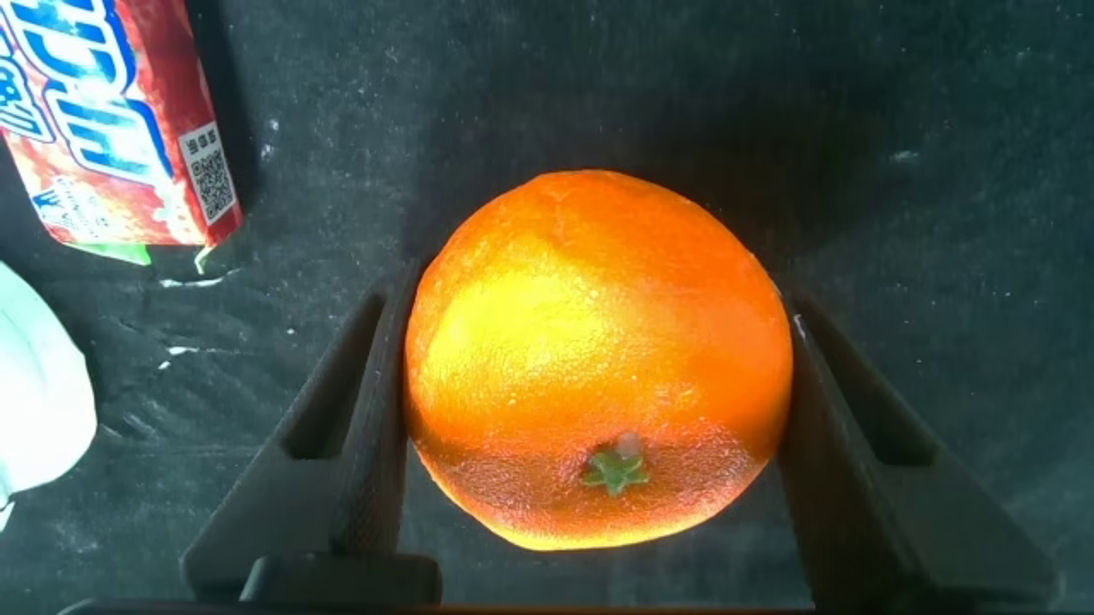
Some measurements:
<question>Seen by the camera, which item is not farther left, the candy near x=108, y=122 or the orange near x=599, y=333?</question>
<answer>The orange</answer>
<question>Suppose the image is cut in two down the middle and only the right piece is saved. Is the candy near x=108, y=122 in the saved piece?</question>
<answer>No</answer>
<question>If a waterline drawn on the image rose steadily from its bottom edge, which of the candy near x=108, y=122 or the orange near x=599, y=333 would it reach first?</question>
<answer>The orange</answer>
